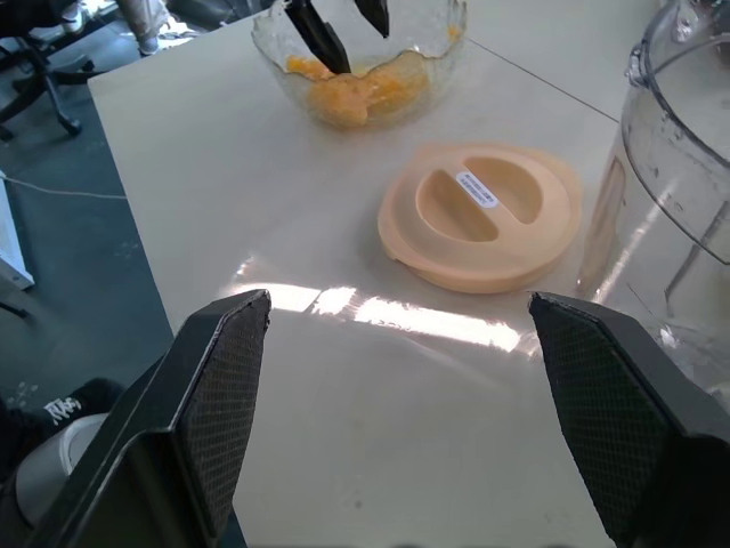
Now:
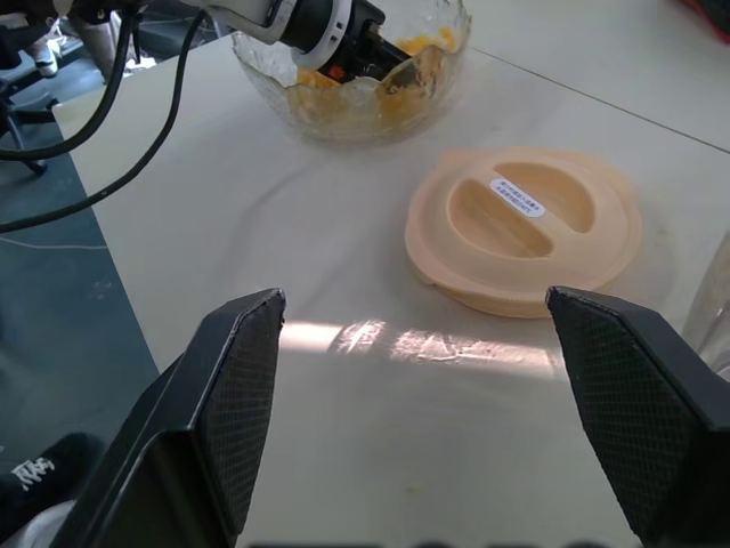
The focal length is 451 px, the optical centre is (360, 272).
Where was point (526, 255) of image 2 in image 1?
[478, 239]
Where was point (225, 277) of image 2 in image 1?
[227, 243]
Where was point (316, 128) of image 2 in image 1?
[317, 114]
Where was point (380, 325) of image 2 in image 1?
[352, 292]
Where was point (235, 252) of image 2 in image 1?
[237, 222]
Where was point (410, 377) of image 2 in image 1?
[368, 335]
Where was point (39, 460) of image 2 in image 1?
[68, 399]
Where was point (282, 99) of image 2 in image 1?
[286, 84]
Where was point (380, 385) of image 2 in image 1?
[343, 339]
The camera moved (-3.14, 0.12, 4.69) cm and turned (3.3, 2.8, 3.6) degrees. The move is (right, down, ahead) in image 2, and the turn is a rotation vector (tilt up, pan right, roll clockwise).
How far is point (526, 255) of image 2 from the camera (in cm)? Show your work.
Match in image 1: (478, 239)
Lens distortion: small
Without the rotation = (478, 239) rotated by (-3.3, -2.8, -3.6) degrees = (453, 259)
Parallax in x = 453 - 526 = -73 px
Pixels from centre = 453 - 360 = 93 px
Depth = (focal length × move right - pixels from centre × move ahead) / parallax = (451 × (-3.14) - 93 × 4.69) / (-73) = (-1416.14 - 436.17) / (-73) = -1852.31 / (-73) = 25.4 cm
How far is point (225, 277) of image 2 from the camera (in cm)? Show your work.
Match in image 1: (227, 243)
Lens distortion: small
Without the rotation = (227, 243) rotated by (-3.3, -2.8, -3.6) degrees = (202, 278)
Parallax in x = 202 - 225 = -23 px
Pixels from centre = 202 - 360 = -158 px
Depth = (focal length × move right - pixels from centre × move ahead) / parallax = (451 × (-3.14) - (-158) × 4.69) / (-23) = (-1416.14 - (-741.02)) / (-23) = -675.12 / (-23) = 29.4 cm
